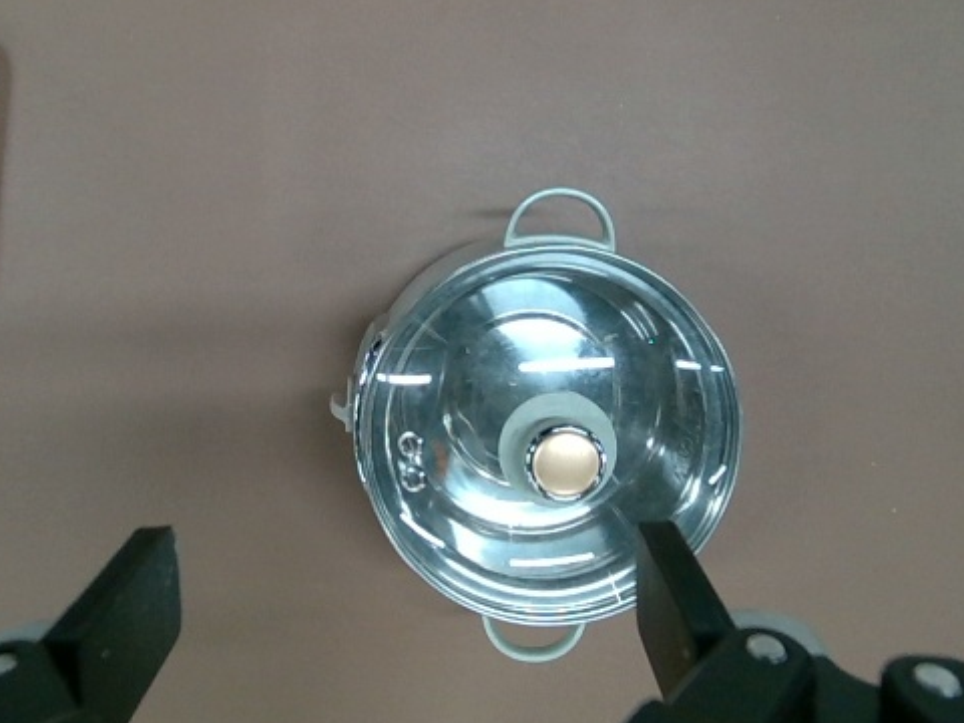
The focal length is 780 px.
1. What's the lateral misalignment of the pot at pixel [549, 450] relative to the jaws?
0.064 m to the right
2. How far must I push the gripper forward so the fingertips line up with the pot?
0.265 m
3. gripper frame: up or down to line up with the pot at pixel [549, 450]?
down
